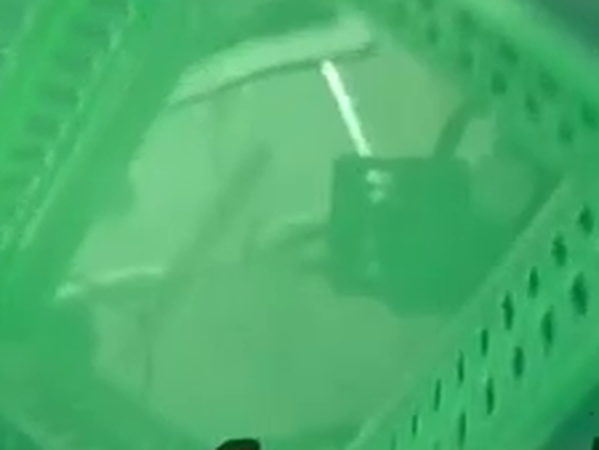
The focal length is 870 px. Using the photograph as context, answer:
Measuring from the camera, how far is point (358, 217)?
0.569 feet

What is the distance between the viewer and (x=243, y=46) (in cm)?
17.5

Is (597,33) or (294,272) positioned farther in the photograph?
(294,272)

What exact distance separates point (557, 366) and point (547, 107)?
0.171 feet

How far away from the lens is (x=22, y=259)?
199 mm

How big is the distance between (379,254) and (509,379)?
0.149ft

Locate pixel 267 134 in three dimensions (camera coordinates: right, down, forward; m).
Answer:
(-0.006, -0.018, 0.176)

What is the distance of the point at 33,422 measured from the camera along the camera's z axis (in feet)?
0.676

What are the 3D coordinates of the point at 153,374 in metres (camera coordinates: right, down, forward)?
(-0.033, 0.034, 0.194)

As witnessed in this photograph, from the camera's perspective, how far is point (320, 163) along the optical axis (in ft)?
0.571

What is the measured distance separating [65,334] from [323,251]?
66 millimetres

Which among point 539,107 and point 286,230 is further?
point 286,230

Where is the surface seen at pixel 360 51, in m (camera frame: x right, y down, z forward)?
(0.012, -0.032, 0.168)

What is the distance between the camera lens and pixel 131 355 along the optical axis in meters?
0.195

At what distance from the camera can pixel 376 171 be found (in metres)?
0.171

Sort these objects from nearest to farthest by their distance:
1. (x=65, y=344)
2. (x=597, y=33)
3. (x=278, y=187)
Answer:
(x=597, y=33)
(x=278, y=187)
(x=65, y=344)

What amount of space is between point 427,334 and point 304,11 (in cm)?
6.7

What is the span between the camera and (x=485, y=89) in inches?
6.35

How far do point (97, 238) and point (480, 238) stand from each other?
0.084m

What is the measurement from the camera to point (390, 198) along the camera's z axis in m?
0.171

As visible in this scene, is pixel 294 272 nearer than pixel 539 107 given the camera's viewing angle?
No

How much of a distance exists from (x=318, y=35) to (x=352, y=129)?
0.061 feet

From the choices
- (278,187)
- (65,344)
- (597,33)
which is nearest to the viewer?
(597,33)
